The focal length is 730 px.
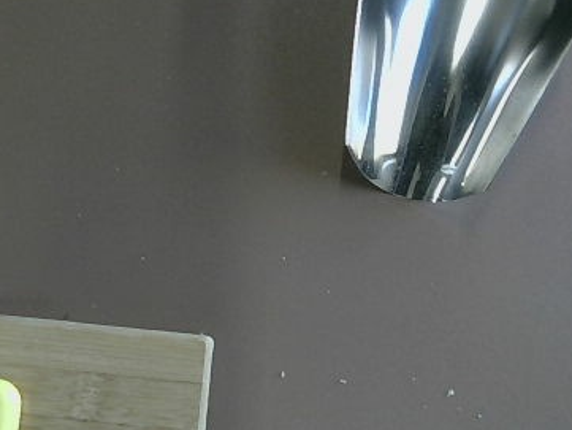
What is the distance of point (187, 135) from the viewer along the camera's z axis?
0.354 m

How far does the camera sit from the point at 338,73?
35.3 cm

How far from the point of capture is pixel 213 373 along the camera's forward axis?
1.138 ft

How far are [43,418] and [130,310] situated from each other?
62 mm

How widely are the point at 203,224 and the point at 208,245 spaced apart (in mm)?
10

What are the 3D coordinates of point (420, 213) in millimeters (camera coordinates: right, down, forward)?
(64, -1, 347)

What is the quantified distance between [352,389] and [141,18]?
7.98 inches

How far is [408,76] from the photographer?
330mm

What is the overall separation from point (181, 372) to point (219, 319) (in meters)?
0.031

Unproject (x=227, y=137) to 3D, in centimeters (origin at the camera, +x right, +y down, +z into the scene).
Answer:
(-2.8, -3.7, 35.3)

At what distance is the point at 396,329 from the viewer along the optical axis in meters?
0.345

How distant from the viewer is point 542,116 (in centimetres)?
34.7

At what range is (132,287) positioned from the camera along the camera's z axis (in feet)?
1.152

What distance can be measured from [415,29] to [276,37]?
0.068 metres

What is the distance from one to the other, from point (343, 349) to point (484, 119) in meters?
0.124

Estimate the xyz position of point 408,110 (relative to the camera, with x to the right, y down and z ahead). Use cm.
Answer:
(5.5, -4.7, 33.1)

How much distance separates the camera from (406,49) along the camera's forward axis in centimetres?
32.8

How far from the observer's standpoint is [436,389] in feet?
1.123
